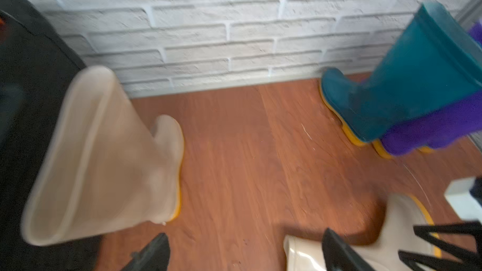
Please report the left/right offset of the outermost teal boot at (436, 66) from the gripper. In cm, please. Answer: 33.3 centimetres right, approximately.
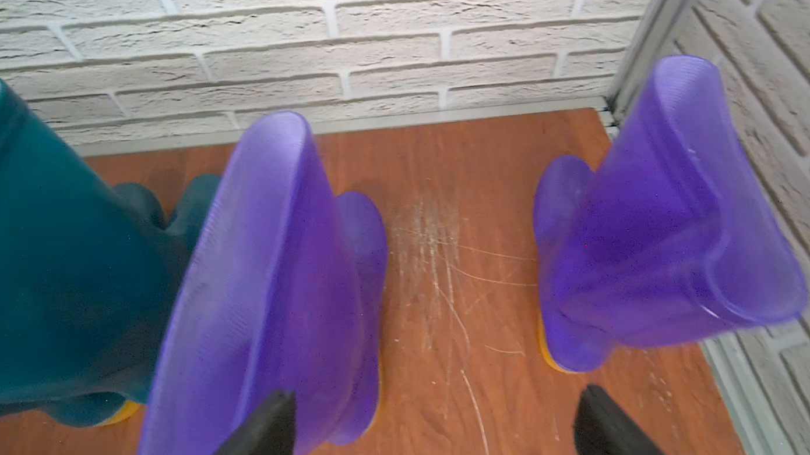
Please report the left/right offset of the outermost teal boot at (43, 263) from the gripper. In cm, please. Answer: 26.0 centimetres left, approximately.
